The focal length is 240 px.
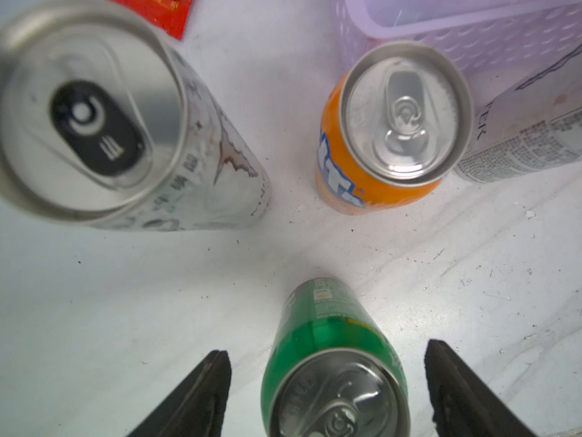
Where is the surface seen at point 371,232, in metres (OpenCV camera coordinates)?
(0.068, 0.011, 0.201)

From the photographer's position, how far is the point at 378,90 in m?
0.090

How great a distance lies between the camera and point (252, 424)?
0.204 meters

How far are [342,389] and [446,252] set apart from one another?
0.163 metres

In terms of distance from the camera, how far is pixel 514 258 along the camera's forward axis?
0.196 meters

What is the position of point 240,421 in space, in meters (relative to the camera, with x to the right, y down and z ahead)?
(-0.041, 0.156, 0.205)

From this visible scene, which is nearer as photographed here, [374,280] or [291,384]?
[291,384]

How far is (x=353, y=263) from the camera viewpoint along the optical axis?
0.201 metres

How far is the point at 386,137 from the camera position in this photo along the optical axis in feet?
0.294

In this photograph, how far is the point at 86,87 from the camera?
6.3 centimetres

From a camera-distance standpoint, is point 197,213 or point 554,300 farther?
point 554,300

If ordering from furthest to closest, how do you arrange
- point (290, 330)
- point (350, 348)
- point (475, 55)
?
point (475, 55)
point (290, 330)
point (350, 348)

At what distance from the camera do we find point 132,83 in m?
0.064

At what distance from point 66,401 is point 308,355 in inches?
9.21

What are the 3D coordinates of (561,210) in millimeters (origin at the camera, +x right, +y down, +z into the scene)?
(238, -7, 195)

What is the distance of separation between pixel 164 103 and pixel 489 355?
27.9 centimetres

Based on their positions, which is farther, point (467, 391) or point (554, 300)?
point (554, 300)

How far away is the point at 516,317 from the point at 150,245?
12.34 inches

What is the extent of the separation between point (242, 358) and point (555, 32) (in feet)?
1.020

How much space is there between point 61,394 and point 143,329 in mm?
77

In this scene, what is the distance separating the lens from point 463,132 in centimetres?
8.9

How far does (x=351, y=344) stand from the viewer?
9.0 cm

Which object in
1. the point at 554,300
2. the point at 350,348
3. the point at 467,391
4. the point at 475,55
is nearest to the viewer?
the point at 467,391
